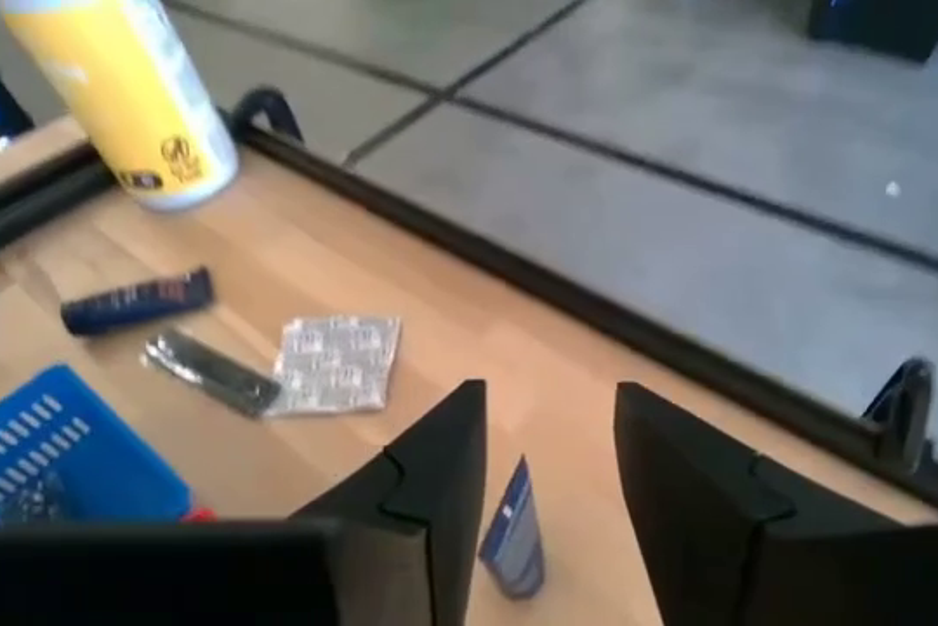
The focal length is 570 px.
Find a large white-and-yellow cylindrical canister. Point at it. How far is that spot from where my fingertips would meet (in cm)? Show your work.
Where the fingertips would meet: pixel (557, 405), depth ≈ 10.9 cm
Large white-and-yellow cylindrical canister: pixel (112, 91), depth ≈ 44.9 cm
Forward = object depth − fingertip depth = 44.9 − 10.9 = 34.0 cm
Right of the fingertips ≈ -32.5 cm
Down from the fingertips ≈ -19.4 cm
Straight-line distance = √(forward² + right² + down²) = √(34.0² + (-32.5)² + (-19.4)²) = 50.9 cm
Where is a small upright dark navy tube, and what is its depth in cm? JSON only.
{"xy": [513, 526], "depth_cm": 23.8}
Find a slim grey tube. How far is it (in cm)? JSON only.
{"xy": [211, 369], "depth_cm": 40.9}
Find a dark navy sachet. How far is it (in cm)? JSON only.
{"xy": [134, 299], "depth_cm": 43.7}
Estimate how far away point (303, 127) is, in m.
2.196
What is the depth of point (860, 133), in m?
1.926
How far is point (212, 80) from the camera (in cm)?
252.9
